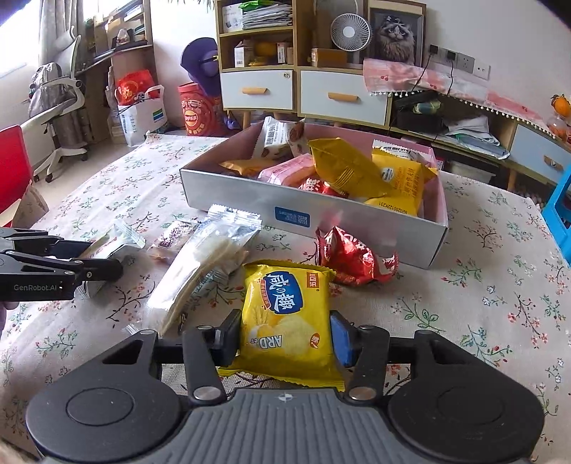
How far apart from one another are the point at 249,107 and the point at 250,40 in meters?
0.366

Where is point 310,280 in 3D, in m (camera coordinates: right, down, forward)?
(0.014, 0.016, 0.150)

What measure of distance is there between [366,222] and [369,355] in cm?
13.9

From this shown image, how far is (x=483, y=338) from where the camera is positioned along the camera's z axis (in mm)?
149

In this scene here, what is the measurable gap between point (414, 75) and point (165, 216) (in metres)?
1.015

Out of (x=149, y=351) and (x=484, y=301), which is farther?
(x=484, y=301)

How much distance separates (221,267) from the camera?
18.2 cm

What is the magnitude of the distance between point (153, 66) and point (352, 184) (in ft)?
6.526

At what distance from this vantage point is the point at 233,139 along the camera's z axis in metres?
0.315

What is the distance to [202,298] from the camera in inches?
7.28

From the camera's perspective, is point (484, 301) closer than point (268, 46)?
Yes

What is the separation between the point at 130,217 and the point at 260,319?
9.43 inches

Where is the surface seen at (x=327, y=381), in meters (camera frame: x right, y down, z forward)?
(0.019, 0.061, 0.114)

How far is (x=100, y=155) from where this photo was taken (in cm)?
145.3

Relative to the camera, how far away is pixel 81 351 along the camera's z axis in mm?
147

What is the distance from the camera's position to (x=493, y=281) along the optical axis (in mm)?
189

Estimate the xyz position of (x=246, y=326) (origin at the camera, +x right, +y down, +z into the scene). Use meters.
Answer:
(-0.020, 0.037, 0.127)

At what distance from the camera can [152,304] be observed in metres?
0.160

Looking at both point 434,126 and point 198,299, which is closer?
point 198,299

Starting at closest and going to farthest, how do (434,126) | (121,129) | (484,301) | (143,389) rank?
(143,389) → (484,301) → (434,126) → (121,129)

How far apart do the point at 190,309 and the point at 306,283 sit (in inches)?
3.45

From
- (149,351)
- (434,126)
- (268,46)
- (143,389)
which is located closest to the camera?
(143,389)

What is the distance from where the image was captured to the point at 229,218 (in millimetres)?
198
